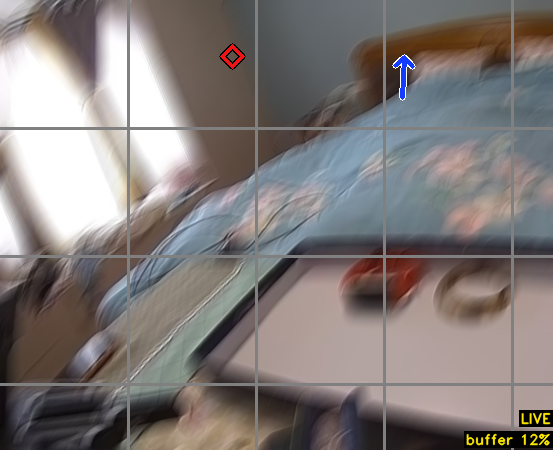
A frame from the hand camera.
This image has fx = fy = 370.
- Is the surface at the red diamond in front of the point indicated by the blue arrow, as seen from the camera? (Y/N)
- N.
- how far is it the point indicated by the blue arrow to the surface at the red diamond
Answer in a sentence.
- The distance of the point indicated by the blue arrow from the surface at the red diamond is about 1.38 m.
